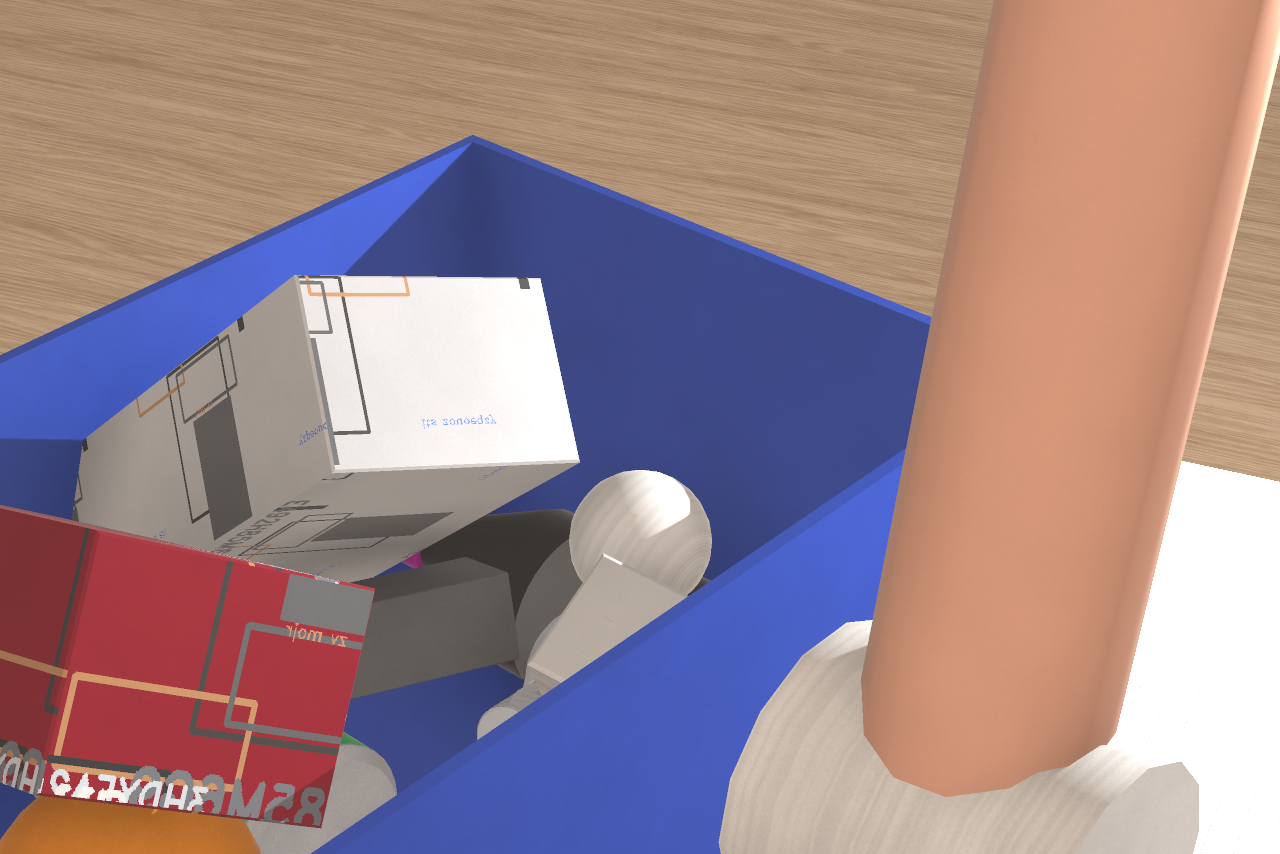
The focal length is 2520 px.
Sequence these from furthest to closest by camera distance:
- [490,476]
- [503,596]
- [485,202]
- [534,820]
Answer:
[485,202]
[503,596]
[490,476]
[534,820]

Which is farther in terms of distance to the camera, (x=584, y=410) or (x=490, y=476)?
(x=584, y=410)

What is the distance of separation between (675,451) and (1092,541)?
0.380m

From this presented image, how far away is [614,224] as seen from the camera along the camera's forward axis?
0.916 m

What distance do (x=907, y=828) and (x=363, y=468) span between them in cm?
20.7

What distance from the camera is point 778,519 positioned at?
921 millimetres

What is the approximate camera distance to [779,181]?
8.854 ft

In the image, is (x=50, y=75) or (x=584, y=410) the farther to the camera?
(x=50, y=75)

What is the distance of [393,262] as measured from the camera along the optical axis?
0.941m

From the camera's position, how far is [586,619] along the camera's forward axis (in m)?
0.768

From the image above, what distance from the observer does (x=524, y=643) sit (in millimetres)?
902

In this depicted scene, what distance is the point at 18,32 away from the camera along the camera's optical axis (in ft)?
10.028

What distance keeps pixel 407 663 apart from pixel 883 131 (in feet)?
6.764

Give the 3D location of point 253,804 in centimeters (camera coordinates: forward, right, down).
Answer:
(66.7, -10.2, 10.0)

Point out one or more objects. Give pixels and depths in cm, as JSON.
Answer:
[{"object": "box", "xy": [340, 425], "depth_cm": 72.8}]

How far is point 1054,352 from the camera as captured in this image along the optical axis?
0.558 metres

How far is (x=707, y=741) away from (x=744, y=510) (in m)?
0.211

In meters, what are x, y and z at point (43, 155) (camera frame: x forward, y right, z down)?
(2.768, -0.654, -0.298)
